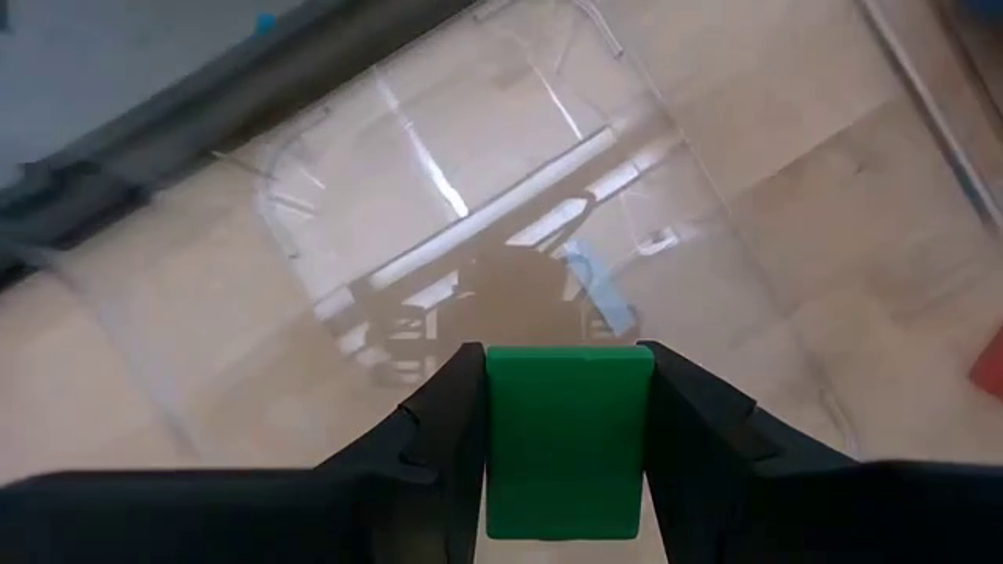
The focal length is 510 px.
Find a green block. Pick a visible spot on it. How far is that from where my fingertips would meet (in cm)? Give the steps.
Where the fingertips would meet: pixel (552, 376), depth: about 11.0 cm
Green block: pixel (569, 392), depth: about 9.0 cm
Forward = object depth - fingertip depth = 9.0 - 11.0 = -2.0 cm
Right of the fingertips: about 0.1 cm
Down from the fingertips: about -0.1 cm
Total distance = sqrt(forward^2 + right^2 + down^2) = sqrt((-2.0)^2 + 0.1^2 + (-0.1)^2) = 2.0 cm
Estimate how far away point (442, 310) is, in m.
0.183
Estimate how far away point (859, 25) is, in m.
0.186
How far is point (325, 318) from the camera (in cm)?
18.3
